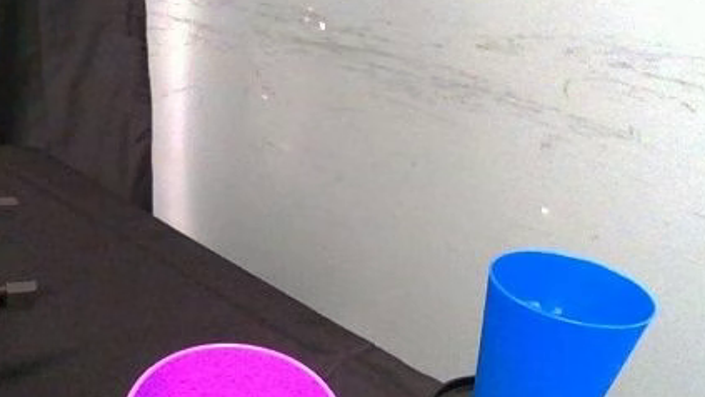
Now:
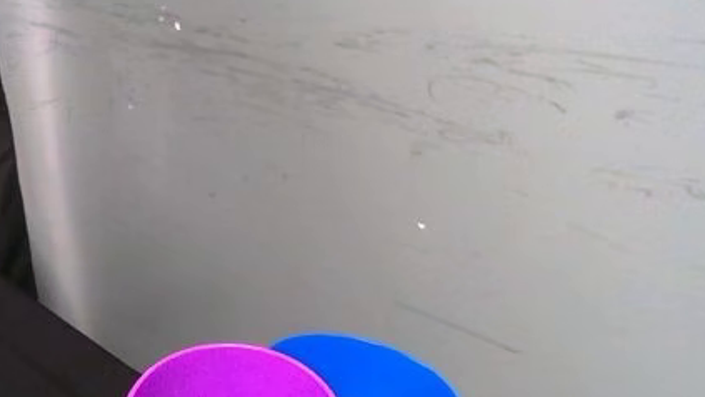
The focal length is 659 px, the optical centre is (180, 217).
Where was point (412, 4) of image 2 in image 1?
[555, 13]
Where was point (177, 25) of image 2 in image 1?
[322, 25]
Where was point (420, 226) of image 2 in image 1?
[544, 210]
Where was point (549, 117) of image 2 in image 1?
[679, 116]
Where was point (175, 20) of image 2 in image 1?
[321, 20]
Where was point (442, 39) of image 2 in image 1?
[581, 45]
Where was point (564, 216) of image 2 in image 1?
[685, 204]
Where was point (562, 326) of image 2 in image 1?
[675, 303]
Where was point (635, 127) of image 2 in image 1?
out of view
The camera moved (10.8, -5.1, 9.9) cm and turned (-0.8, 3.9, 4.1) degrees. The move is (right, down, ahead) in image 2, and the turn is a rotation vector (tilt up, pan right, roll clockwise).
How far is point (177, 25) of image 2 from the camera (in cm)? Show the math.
Same point in image 1: (322, 25)
Lens distortion: small
With the camera's turn undone = (322, 25) rotated by (0.8, -3.9, -4.1) degrees = (262, 9)
Parallax in x = 262 - 177 = 85 px
Pixels from centre = 262 - 180 = 82 px
Depth = (focal length * move right - pixels from centre * move ahead) / parallax = (659 * 10.8 - 82 * 9.9) / 85 = (7117.2 - 811.8) / 85 = 6305.4 / 85 = 74.2 cm
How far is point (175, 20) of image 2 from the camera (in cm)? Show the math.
Same point in image 1: (321, 20)
Lens distortion: small
With the camera's turn undone = (321, 20) rotated by (0.8, -3.9, -4.1) degrees = (261, 4)
Parallax in x = 261 - 175 = 86 px
Pixels from centre = 261 - 180 = 81 px
Depth = (focal length * move right - pixels from centre * move ahead) / parallax = (659 * 10.8 - 81 * 9.9) / 86 = (7117.2 - 801.9) / 86 = 6315.3 / 86 = 73.4 cm
